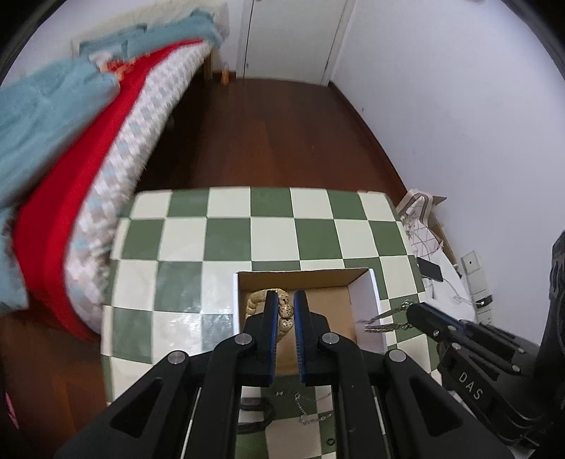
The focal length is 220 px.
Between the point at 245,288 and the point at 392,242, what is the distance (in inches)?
11.61

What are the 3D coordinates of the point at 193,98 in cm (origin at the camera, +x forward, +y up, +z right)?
(134.3, 112.2, -72.1)

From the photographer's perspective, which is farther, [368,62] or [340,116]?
[340,116]

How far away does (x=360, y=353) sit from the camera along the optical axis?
65mm

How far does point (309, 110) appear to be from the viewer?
1.459 metres

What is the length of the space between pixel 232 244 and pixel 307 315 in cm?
26.0

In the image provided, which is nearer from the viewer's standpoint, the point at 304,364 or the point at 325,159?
the point at 304,364

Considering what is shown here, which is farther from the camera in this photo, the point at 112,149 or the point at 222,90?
the point at 222,90

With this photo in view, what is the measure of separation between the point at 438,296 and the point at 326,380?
779 millimetres

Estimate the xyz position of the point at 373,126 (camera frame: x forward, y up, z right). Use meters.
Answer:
(1.307, 0.806, 0.633)

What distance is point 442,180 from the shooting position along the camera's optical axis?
79.7 cm

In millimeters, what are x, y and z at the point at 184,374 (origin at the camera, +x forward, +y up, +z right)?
(55, -43, -32)

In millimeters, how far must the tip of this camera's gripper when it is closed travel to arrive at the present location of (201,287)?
206

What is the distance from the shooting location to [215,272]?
1.016 ft

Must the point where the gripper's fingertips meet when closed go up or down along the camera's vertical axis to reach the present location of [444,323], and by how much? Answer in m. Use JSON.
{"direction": "down", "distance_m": 0.027}

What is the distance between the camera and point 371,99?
48.96 inches

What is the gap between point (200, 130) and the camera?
113.9 centimetres

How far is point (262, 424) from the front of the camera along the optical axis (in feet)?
0.687

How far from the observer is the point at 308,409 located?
0.233 meters

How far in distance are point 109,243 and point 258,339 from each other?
0.404 m

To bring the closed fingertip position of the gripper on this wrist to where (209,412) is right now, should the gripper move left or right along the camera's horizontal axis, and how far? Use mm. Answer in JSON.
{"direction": "left", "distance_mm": 19}

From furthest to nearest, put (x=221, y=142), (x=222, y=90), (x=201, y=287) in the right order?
(x=222, y=90) → (x=221, y=142) → (x=201, y=287)

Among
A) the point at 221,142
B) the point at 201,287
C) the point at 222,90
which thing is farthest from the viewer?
the point at 222,90

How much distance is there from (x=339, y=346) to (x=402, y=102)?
1.403 metres

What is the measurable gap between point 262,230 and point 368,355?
302 millimetres

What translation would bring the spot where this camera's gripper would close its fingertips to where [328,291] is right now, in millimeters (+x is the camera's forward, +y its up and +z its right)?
(193, -45, 68)

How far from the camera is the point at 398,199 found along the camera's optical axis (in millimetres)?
1133
